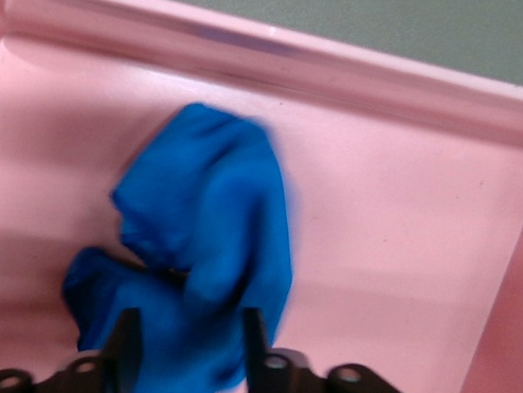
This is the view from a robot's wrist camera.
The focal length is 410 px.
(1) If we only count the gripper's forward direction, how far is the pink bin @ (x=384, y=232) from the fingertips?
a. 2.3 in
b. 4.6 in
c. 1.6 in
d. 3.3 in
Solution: a
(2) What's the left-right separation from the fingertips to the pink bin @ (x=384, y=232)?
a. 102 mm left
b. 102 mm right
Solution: b
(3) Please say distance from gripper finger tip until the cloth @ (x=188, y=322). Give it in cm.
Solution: 0.3 cm
